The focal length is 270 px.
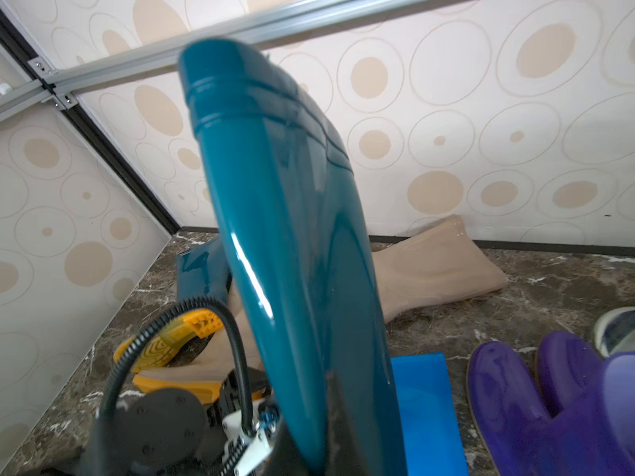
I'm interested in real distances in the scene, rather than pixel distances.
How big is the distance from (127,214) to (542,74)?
3.065 feet

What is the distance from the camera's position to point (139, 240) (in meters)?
0.780

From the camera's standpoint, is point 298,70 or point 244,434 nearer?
point 244,434

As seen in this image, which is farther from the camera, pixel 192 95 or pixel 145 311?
pixel 145 311

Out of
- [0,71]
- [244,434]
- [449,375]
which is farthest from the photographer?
[0,71]

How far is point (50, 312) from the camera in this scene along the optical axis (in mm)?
593

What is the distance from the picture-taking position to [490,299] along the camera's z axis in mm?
480

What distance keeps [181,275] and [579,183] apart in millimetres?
814

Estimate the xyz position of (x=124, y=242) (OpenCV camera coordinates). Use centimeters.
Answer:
(-54.0, 1.1, 74.0)

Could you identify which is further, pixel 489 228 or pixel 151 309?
pixel 151 309

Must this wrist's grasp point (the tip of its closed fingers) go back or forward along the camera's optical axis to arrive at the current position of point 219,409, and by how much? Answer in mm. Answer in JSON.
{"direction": "forward", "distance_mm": 205}

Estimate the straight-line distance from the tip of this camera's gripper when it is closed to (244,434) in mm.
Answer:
217

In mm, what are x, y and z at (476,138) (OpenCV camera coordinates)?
(265, -154, 443)

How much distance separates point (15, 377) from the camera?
1.789 ft

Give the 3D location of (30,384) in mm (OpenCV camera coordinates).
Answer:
(-615, 293, 567)

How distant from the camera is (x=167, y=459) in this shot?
0.606 ft

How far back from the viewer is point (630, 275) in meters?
0.450

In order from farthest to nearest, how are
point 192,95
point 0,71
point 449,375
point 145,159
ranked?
point 145,159 → point 0,71 → point 449,375 → point 192,95

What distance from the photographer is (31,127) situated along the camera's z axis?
551 millimetres

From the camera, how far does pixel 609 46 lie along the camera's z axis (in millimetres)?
322

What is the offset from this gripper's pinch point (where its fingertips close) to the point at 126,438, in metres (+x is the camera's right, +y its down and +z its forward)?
(-0.132, 0.079, 0.088)

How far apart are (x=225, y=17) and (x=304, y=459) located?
1.692 feet

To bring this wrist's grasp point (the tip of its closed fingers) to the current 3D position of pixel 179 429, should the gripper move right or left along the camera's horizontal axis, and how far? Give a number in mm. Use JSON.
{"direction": "left", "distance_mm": 105}

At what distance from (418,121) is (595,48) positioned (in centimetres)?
21.3

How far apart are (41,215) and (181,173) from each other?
0.294m

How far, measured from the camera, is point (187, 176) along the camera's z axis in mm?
695

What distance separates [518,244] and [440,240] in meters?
0.169
